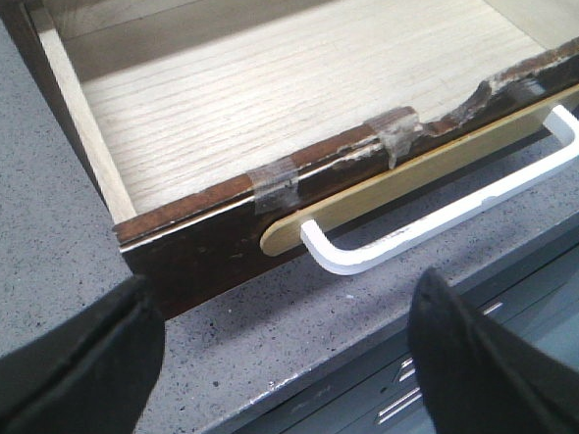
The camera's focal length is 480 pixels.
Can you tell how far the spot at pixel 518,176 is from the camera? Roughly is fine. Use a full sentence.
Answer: The distance from the camera to the spot at pixel 518,176 is 23 cm.
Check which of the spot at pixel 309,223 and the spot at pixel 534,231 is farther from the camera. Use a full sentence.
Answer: In this photo, of the spot at pixel 309,223 and the spot at pixel 534,231, the more distant one is the spot at pixel 534,231.
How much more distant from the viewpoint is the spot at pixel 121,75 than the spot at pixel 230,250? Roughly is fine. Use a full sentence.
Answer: From the viewpoint, the spot at pixel 121,75 is farther than the spot at pixel 230,250 by approximately 12 cm.
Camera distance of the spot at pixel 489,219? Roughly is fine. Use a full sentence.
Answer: From the viewpoint of this photo, the spot at pixel 489,219 is 39 cm away.
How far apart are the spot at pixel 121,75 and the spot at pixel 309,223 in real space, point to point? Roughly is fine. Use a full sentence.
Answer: The straight-line distance between the spot at pixel 121,75 and the spot at pixel 309,223 is 20 cm.
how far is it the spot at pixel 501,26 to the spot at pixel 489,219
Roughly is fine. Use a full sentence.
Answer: Taking depth into account, the spot at pixel 501,26 and the spot at pixel 489,219 are 15 cm apart.
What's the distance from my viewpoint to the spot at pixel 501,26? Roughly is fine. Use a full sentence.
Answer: The spot at pixel 501,26 has a depth from the camera of 36 cm.
